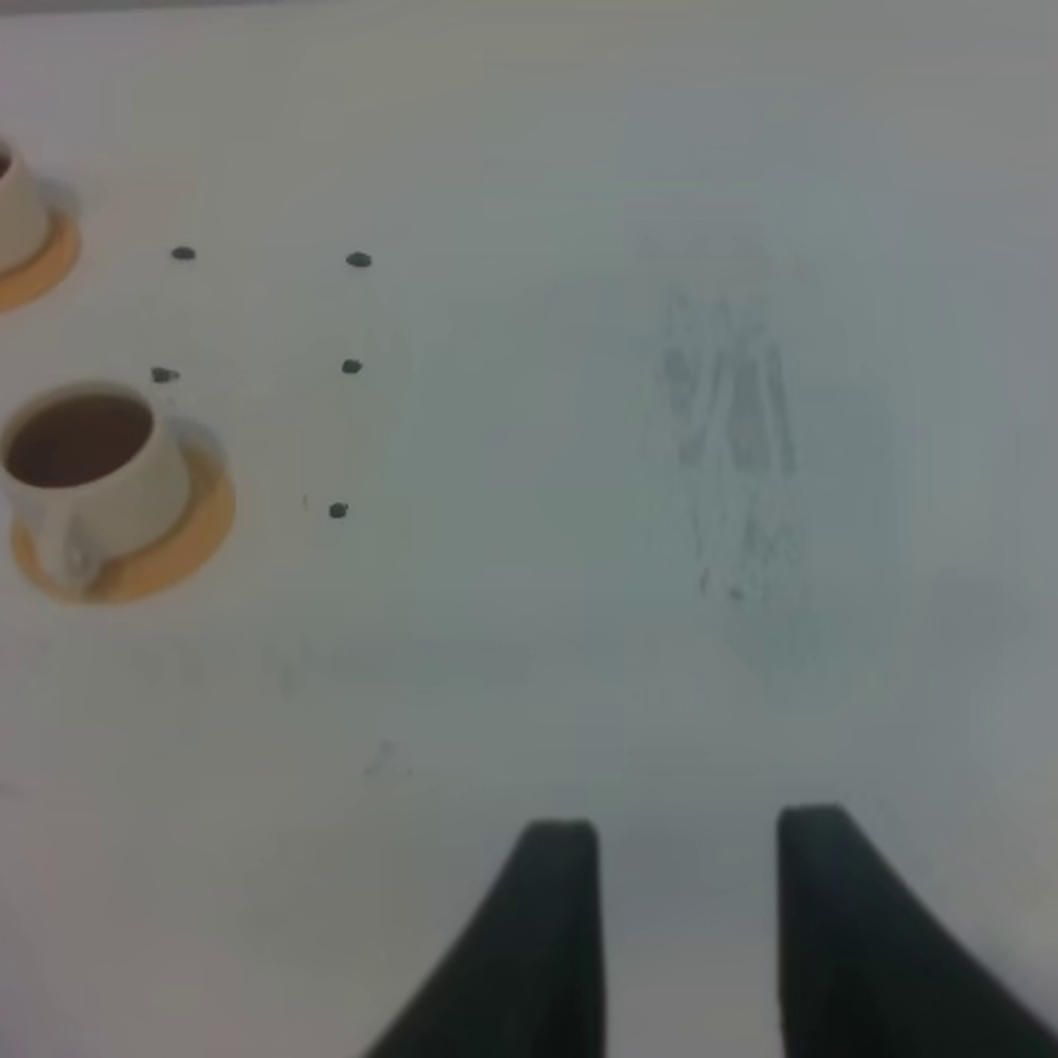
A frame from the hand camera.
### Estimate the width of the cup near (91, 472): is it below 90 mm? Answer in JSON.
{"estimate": true}

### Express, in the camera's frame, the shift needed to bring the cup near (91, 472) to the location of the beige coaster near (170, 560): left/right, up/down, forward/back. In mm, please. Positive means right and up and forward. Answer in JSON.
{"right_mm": 25, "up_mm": -29, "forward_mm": 2}

